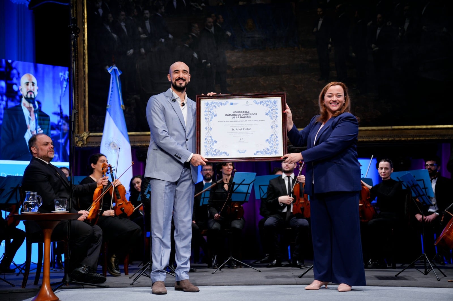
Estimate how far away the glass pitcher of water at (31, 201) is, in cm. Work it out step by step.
Edges: (32, 191), (32, 212)
Actual size ≈ 17.1 cm
Size in pixels = 212 − 191 = 21 px
Focal length ≈ 440 px
Distance = focal length × actual size / size in pixels = 440 × 17.1 / 21 = 358.3 cm
